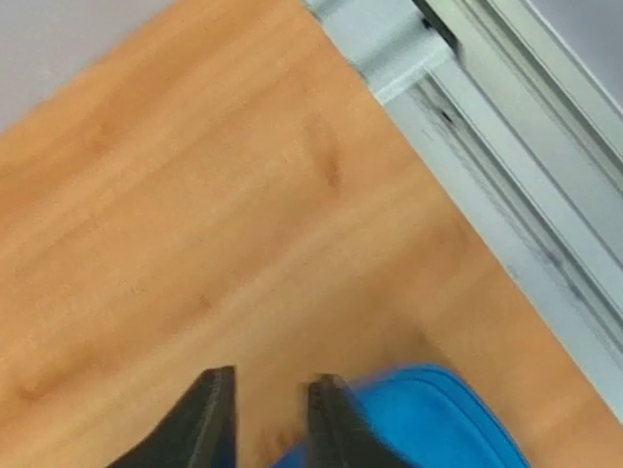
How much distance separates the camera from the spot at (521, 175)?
11.6 in
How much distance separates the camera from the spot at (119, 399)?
10.9 in
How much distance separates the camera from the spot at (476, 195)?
11.5 in
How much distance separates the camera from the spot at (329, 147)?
11.1 in
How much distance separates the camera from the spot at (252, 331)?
10.7 in
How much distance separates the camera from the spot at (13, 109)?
11.9 in
